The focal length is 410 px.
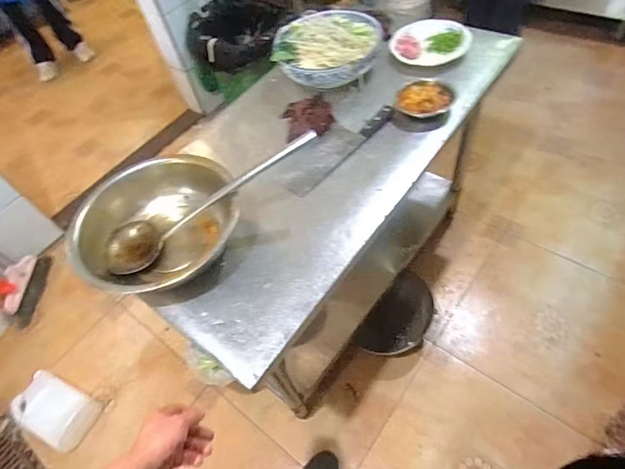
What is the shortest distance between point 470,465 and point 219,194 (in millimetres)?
1178

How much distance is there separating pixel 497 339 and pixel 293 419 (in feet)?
2.657

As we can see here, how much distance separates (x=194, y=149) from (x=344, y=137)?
400 millimetres

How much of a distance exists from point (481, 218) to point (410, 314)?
24.48 inches

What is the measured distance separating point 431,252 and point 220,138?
1.093 meters

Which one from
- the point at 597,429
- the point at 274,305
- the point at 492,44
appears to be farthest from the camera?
the point at 597,429

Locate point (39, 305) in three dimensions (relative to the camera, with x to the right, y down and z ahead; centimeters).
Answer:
(-116.5, 30.4, 173.0)

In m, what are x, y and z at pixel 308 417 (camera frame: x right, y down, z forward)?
(-0.012, 0.630, 1.395)

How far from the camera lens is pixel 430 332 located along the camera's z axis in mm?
1575

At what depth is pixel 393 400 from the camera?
1451mm

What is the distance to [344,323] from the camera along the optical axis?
1395 millimetres

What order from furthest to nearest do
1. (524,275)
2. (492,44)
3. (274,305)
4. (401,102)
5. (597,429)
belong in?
(524,275), (597,429), (492,44), (401,102), (274,305)

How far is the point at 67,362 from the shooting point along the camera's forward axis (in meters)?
1.622

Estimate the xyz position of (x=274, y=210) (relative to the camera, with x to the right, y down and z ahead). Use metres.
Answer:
(-0.088, -0.055, 0.933)

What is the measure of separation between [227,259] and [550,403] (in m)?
1.261

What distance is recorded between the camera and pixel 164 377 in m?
1.579

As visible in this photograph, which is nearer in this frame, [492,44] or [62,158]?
[492,44]

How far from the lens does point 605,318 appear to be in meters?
1.539

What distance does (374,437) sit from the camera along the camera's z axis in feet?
4.563

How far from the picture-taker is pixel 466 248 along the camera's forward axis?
1754 mm

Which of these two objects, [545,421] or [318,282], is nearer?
[318,282]

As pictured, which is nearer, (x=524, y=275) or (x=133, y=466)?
(x=133, y=466)

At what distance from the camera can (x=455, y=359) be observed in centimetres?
148.0
